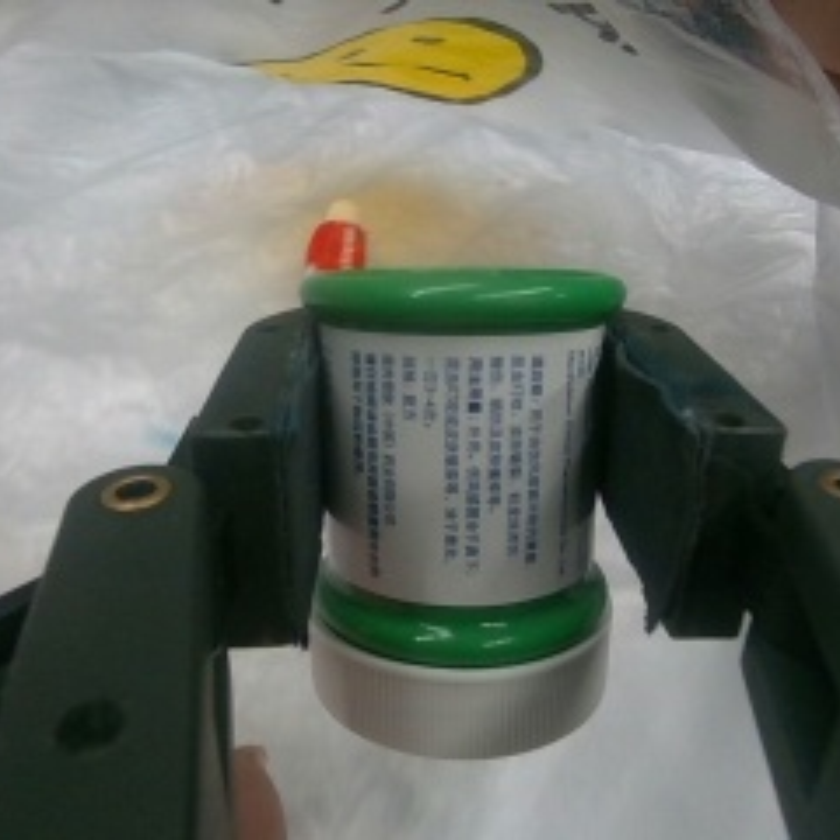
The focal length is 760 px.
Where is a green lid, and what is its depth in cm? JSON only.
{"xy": [449, 302], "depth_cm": 7.3}
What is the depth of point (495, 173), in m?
0.351
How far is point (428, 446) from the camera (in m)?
0.078
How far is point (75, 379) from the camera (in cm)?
24.5
